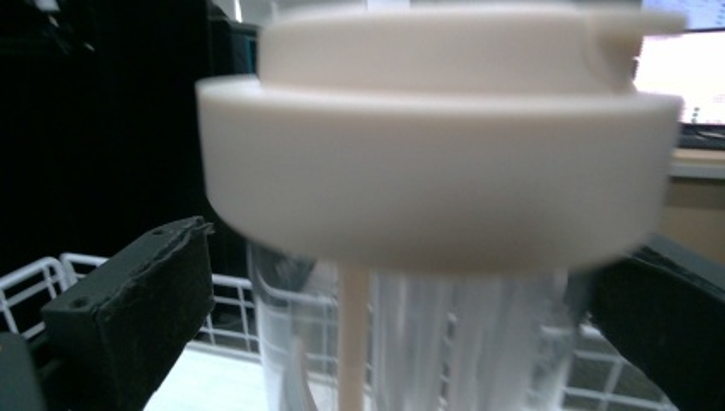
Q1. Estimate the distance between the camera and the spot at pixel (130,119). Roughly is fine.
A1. Around 119 centimeters.

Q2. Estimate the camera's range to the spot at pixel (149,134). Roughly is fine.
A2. Depth: 121 centimeters.

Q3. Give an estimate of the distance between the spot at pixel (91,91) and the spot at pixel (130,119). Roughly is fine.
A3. Roughly 12 centimeters in a straight line.

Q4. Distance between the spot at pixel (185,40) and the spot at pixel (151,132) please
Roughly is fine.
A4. The distance is about 32 centimeters.

